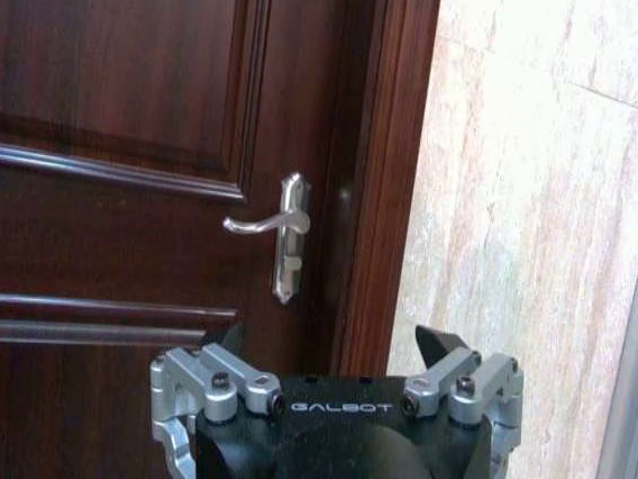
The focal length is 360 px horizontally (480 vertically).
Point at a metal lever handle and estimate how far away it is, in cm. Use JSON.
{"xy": [295, 219], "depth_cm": 49.2}
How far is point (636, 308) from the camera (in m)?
0.64
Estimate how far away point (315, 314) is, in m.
0.54
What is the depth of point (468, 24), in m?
0.48
